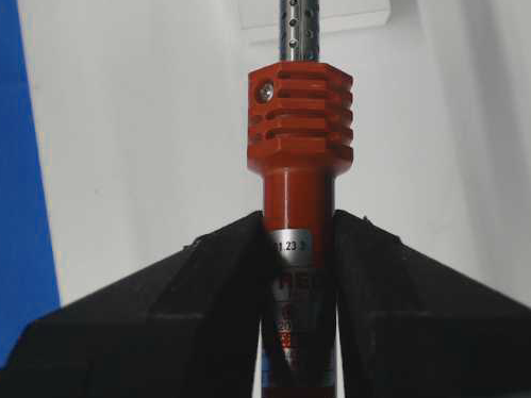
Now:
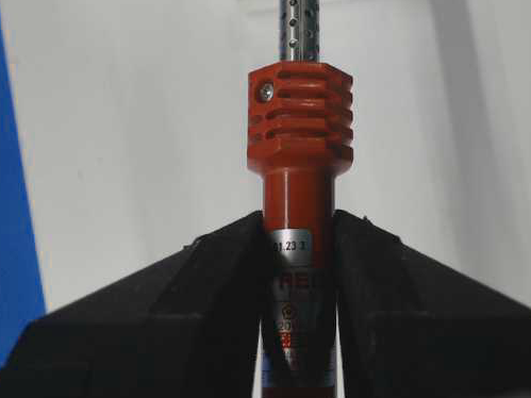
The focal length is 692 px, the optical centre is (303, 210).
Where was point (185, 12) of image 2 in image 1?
[193, 42]
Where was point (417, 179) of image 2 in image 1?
[407, 194]
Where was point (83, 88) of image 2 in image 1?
[99, 111]
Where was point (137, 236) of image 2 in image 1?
[147, 247]
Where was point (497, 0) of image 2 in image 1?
[479, 31]
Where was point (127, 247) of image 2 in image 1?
[137, 257]
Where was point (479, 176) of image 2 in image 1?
[464, 191]
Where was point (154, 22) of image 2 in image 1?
[165, 51]
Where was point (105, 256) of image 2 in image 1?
[117, 266]
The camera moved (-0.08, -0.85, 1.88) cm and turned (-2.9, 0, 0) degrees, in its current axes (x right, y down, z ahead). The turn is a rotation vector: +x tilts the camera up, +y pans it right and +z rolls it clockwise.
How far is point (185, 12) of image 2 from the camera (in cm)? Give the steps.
Same point in image 1: (193, 42)
Lens distortion: small
Without the rotation = (193, 42) rotated by (2.9, 0, 0) degrees = (191, 4)
Parallax in y = 4 − 12 = -8 px, too small to triangulate
Depth by eye ≈ 24.4 cm
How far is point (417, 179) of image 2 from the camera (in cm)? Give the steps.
Same point in image 1: (407, 194)
Lens distortion: small
Without the rotation = (407, 194) rotated by (2.9, 0, 0) degrees = (407, 159)
Parallax in y = 159 − 179 = -20 px
Pixels from centre = 159 − 210 = -51 px
Depth = (focal length × move down − pixels from centre × move ahead) / parallax = (692 × (-0.85) − (-51) × 1.88) / (-20) = (-588.2 − (-95.88)) / (-20) = -492.32 / (-20) = 24.6 cm
